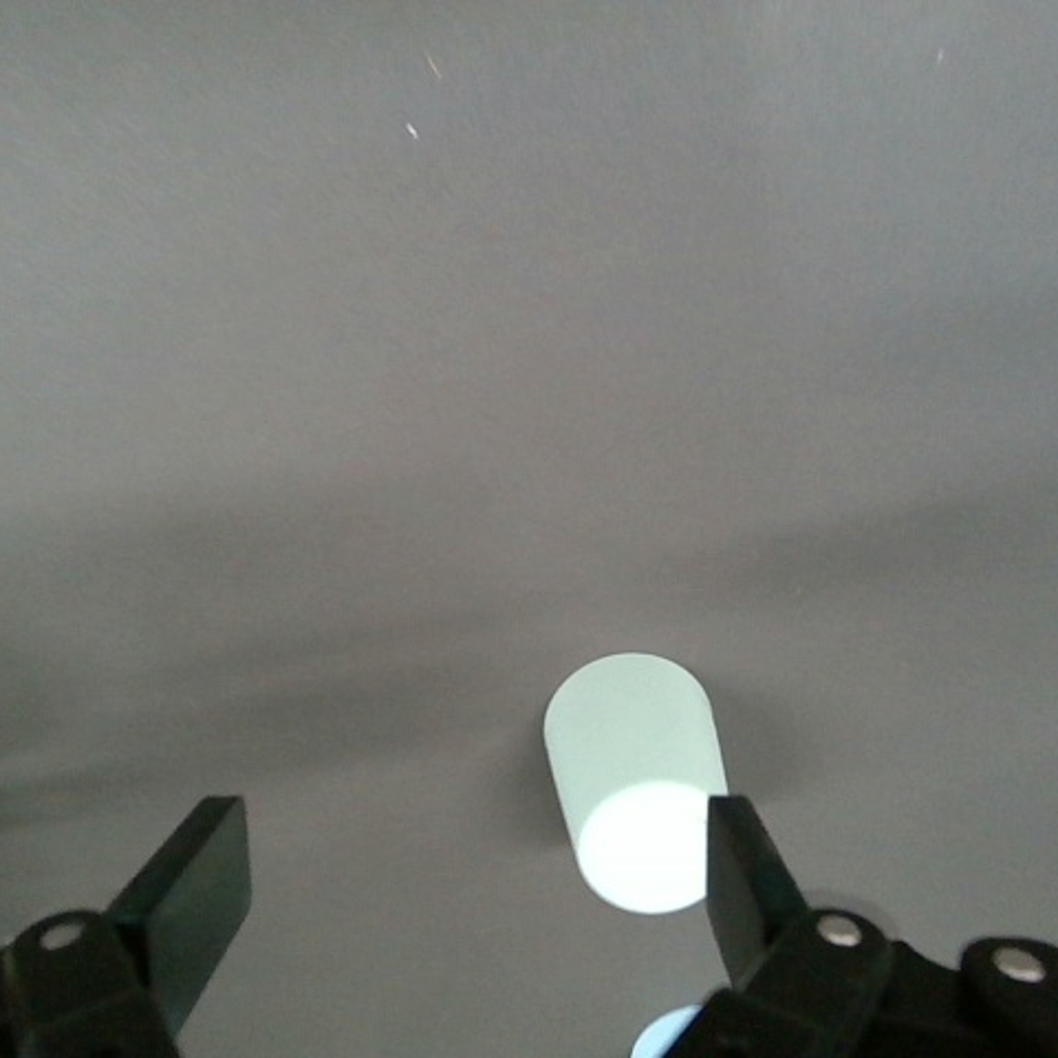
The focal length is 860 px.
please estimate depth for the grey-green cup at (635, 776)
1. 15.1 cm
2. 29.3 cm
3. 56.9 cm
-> 2
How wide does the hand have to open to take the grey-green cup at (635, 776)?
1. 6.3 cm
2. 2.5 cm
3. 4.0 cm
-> 1
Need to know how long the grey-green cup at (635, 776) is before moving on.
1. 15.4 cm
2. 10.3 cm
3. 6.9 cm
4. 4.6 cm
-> 2
